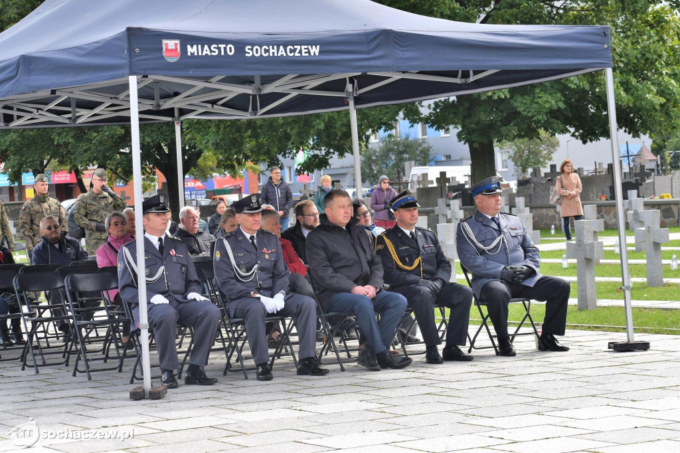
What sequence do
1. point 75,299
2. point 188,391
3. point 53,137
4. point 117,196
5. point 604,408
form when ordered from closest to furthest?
point 604,408 < point 188,391 < point 75,299 < point 117,196 < point 53,137

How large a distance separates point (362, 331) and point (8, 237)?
887cm

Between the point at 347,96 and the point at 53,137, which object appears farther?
the point at 53,137

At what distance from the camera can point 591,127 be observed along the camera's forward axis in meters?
45.2

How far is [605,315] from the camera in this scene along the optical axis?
716 inches

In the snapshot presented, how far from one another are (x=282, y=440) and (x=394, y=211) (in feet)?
19.6

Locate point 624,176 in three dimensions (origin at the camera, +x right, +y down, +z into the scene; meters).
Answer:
(11.42, -2.01, 62.36)

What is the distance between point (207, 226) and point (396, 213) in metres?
11.6

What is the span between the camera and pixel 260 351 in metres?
13.3

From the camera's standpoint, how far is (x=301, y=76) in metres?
17.3

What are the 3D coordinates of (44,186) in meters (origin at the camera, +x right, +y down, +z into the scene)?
(-4.12, -0.55, 21.68)

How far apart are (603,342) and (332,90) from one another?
5.85 metres

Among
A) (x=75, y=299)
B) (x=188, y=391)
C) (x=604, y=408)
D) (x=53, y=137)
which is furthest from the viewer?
(x=53, y=137)

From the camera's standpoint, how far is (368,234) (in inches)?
582

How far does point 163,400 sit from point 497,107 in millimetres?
30946

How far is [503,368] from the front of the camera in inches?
525

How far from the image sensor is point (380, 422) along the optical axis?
32.7ft

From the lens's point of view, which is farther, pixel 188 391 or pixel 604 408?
pixel 188 391

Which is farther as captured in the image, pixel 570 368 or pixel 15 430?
pixel 570 368

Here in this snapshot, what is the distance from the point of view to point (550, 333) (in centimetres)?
1463

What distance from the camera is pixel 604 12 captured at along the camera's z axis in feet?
132

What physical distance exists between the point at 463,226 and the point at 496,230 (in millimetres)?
320

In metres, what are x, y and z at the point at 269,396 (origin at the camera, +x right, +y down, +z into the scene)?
(-0.54, 1.31, 12.00)
